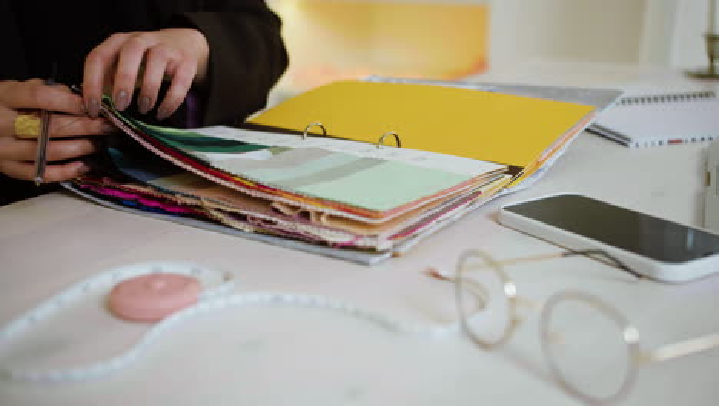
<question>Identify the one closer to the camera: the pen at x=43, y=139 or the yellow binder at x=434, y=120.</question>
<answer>The pen</answer>
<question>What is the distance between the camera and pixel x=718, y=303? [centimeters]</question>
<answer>~61.6 cm</answer>
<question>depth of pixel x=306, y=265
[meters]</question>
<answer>~0.663 m</answer>
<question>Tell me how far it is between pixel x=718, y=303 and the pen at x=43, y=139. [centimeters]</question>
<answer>~51.0 cm</answer>
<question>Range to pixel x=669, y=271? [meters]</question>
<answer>~0.637 m</answer>
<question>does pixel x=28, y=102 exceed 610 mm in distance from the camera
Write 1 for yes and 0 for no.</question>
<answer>1</answer>
